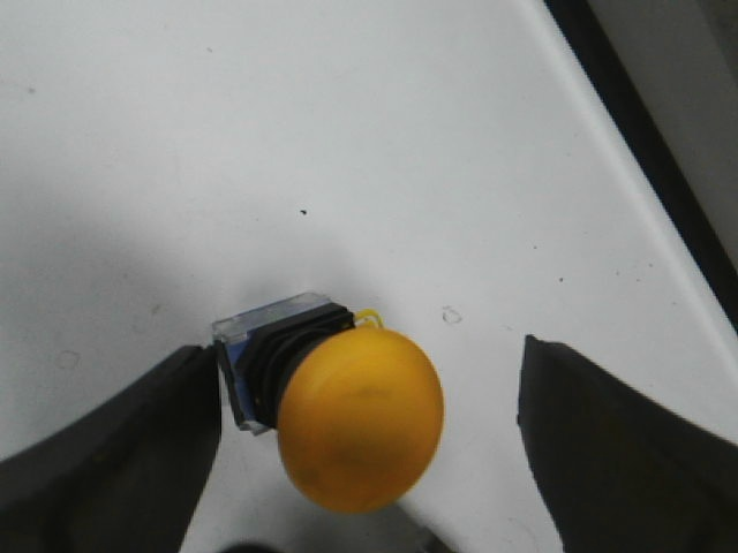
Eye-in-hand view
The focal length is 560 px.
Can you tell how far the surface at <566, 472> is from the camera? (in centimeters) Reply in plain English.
Around 10 cm.
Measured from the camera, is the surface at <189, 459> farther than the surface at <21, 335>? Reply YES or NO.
NO
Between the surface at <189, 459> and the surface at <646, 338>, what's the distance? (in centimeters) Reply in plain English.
Close to 23 cm.
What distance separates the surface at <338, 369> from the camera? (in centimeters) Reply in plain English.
Approximately 12 cm.
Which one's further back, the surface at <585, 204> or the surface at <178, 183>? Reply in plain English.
The surface at <585, 204>.
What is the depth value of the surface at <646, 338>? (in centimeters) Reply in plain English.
Looks like 27 cm.
